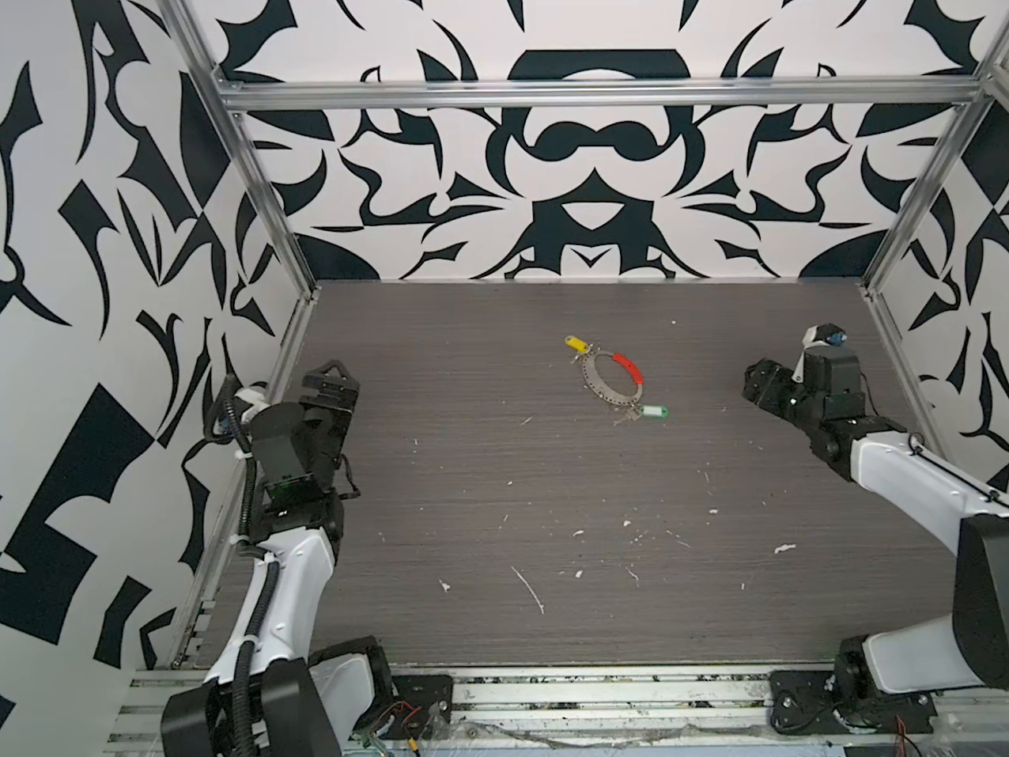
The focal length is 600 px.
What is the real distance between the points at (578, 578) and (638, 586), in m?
0.086
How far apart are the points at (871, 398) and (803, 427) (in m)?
0.119
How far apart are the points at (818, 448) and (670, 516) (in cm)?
30.1
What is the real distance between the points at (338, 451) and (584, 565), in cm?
38.4
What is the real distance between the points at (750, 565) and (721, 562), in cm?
4.0
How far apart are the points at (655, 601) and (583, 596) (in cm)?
10.1
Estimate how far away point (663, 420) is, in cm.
102.6
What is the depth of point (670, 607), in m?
0.834
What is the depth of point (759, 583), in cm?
85.1
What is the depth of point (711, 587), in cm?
85.2
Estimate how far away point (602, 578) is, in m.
0.860
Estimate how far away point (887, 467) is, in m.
0.603
